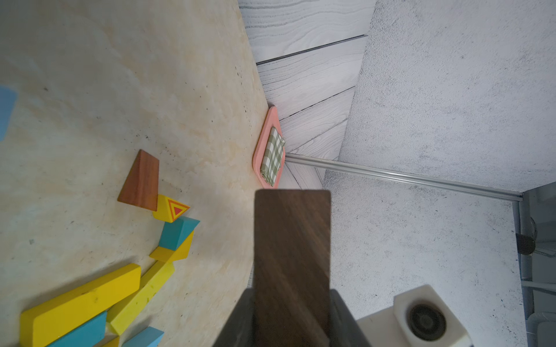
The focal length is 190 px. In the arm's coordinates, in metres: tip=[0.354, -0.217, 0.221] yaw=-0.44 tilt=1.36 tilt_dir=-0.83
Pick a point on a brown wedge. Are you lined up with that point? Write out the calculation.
Brown wedge: at (292, 255)
Going straight down, the gripper lands: left of the image
Error right in the image: about 0.009 m
Error up in the image: about 0.026 m
Image right, in the arm's axes = (cos(yaw), sin(yaw)) = (cos(-0.44), sin(-0.44)) = (0.905, -0.426)
Image up, in the arm's axes = (-sin(yaw), cos(yaw)) = (0.426, 0.905)
Move = error right * image right + error up * image up = 0.009 * (0.905, -0.426) + 0.026 * (0.426, 0.905) = (0.019, 0.020) m
New position = tip + move = (0.354, -0.217) + (0.019, 0.020) = (0.373, -0.197) m
Distance to move = sqrt(0.019^2 + 0.020^2) = 0.028 m
Lined up (within 0.02 m)? 0.028 >= 0.02, so no
